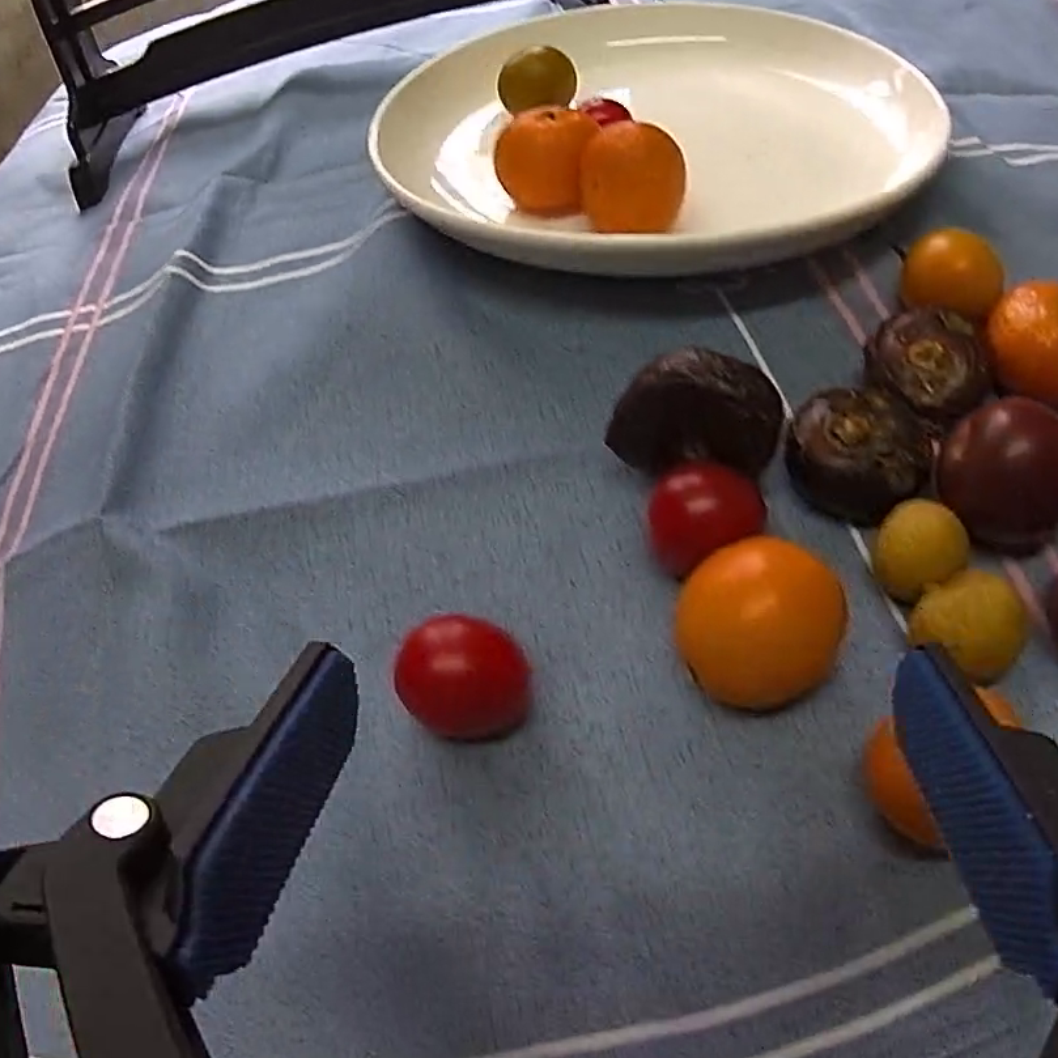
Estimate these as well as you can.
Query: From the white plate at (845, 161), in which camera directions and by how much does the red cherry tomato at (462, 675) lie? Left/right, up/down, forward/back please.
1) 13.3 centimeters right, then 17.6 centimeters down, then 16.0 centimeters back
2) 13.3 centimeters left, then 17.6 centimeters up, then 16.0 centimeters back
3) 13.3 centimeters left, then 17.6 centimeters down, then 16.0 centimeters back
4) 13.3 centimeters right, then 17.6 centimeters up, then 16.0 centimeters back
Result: 3
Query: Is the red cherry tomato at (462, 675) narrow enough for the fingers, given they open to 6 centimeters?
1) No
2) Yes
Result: 2
